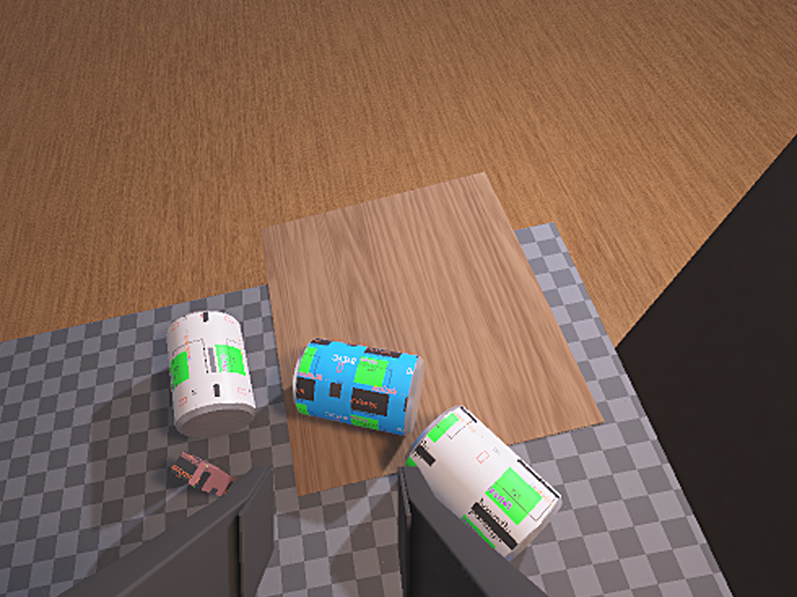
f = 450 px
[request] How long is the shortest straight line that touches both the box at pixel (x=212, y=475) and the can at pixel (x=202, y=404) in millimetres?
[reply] 24 mm
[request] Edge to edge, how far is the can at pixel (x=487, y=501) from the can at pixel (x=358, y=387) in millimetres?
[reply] 14 mm
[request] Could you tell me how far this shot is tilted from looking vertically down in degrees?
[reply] 32°
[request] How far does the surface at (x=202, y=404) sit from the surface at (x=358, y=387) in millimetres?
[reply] 140 mm
